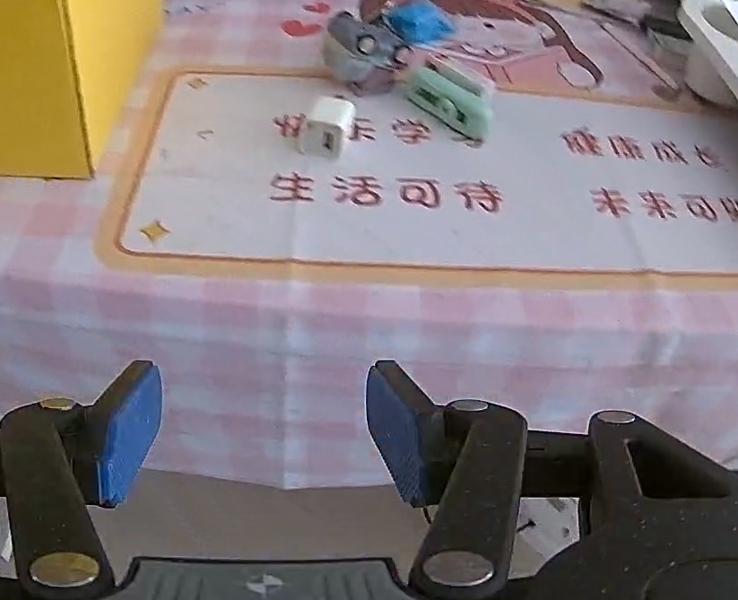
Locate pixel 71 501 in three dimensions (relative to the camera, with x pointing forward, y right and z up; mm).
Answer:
(66, -31, -23)

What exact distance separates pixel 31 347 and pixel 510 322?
0.26 meters

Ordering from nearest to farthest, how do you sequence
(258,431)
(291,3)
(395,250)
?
1. (395,250)
2. (258,431)
3. (291,3)

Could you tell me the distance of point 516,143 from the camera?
433 mm

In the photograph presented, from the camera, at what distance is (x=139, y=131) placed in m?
0.40

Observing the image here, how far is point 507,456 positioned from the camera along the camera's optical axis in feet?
0.27

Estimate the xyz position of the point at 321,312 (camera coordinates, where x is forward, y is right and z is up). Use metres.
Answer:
(0.319, -0.022, -0.006)

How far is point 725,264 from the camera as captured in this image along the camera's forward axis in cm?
37.7

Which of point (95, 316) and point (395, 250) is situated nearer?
point (95, 316)

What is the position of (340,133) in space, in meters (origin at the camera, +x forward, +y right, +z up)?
(0.381, -0.016, 0.097)

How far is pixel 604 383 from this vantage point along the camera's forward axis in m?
0.36

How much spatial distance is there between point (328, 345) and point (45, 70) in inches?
8.01

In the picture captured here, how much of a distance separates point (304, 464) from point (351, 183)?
177 millimetres

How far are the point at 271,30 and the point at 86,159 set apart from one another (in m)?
0.23

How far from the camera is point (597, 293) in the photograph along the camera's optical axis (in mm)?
347

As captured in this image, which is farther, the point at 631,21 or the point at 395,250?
the point at 631,21

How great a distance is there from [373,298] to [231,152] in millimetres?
137

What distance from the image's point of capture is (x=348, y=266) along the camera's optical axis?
13.31 inches

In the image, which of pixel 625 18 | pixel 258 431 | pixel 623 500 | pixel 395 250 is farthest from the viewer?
pixel 625 18

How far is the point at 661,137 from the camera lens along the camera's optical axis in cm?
46.6

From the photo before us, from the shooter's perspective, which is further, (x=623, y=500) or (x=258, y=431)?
(x=258, y=431)

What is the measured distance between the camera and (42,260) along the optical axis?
31.3 centimetres

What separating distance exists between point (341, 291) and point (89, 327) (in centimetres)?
13.1
